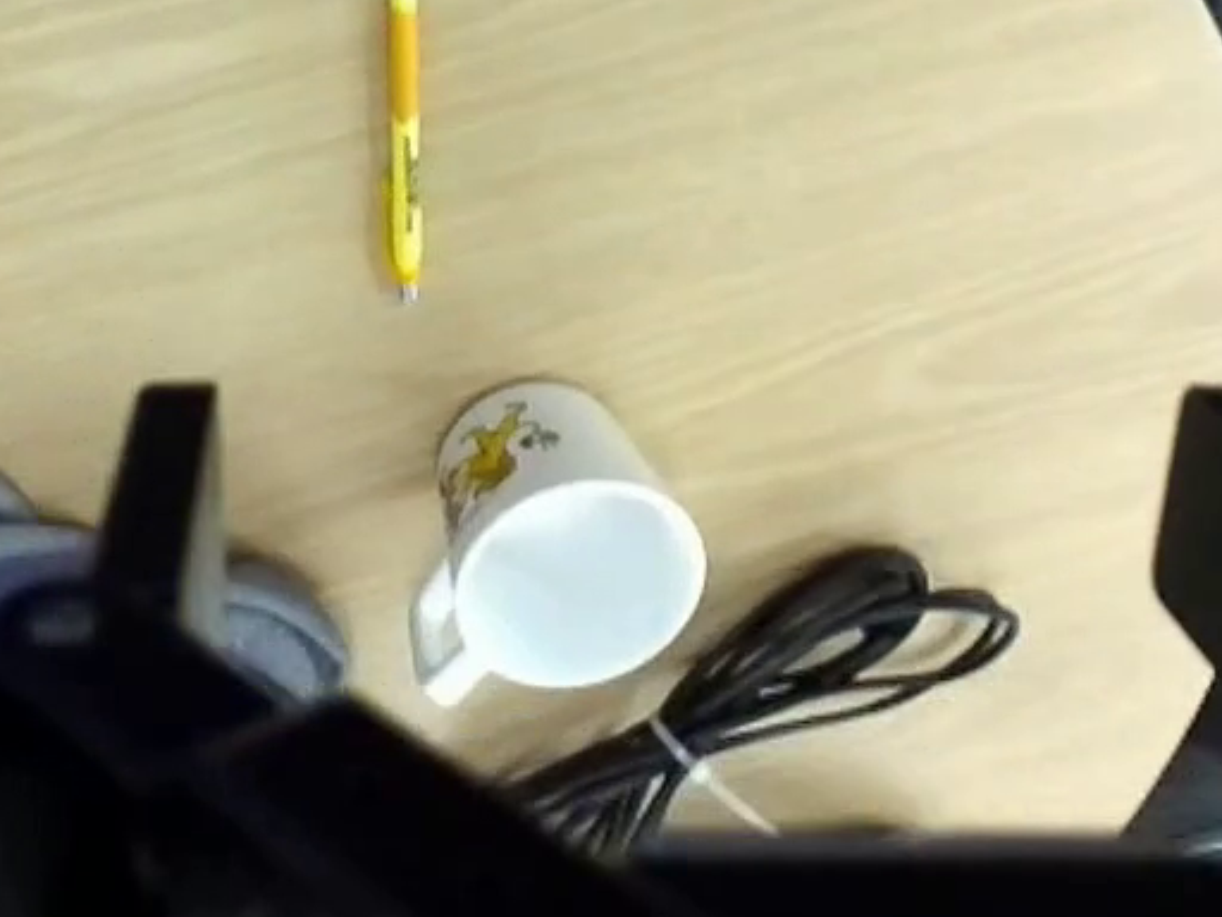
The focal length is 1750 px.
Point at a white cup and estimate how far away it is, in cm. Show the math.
Position in the image: (562, 595)
Edges: (526, 380), (571, 687)
Size in the image = sqrt((571 - 526)^2 + (687 - 380)^2) = 310 px
Actual size: about 12.3 cm
Depth = focal length * actual size / size in the image = 1750 * 12.3 / 310 = 69.4 cm
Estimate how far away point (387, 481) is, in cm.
72.7
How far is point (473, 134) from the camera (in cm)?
65.8
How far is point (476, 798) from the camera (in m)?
0.091
